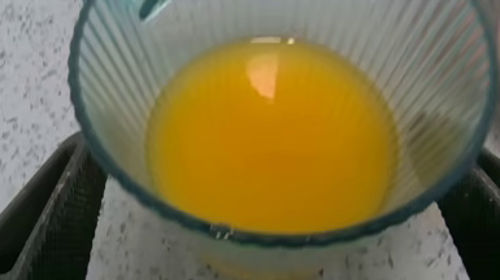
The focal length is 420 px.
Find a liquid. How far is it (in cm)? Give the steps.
Position in the image: (273, 128)
Opposite edges: (150, 127), (395, 143)
Apparent size = sqrt((395 - 150)**2 + (143 - 127)**2) = 246 px
Physical size ~ 6.9 cm
Distance = focal length * physical size / apparent size = 420 * 6.9 / 246 = 11.8 cm
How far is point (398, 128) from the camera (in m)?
0.12
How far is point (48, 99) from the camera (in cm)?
20.9
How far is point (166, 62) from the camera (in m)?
0.12
